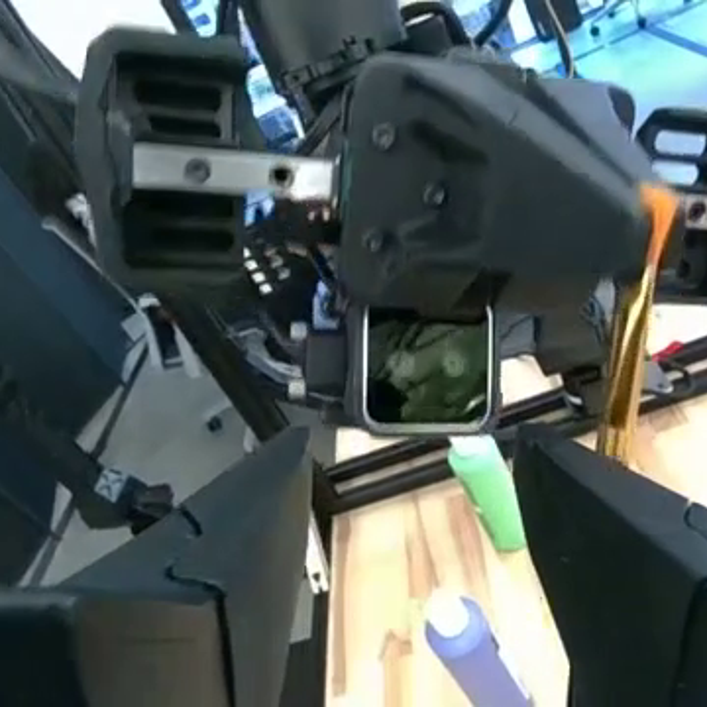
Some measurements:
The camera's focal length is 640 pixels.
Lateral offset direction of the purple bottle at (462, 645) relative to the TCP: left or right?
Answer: Right
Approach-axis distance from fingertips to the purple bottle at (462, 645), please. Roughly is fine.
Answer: Around 27 cm
